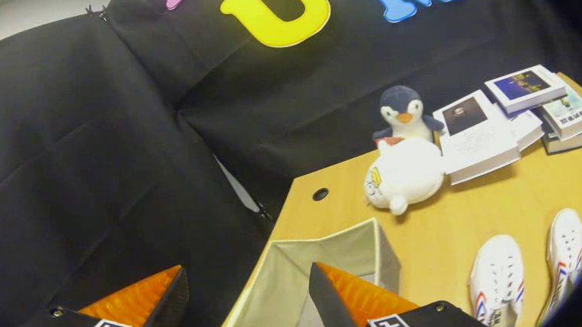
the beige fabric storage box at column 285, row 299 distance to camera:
38 cm
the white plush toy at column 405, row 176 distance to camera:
47 cm
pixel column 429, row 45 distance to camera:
60 cm
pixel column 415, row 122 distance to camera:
53 cm
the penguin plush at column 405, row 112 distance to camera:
52 cm
